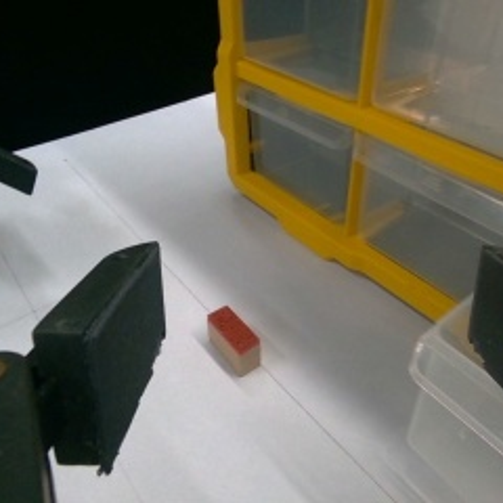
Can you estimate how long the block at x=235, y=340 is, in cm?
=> It comes to about 4.2 cm.
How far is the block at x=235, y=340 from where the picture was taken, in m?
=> Roughly 0.260 m.
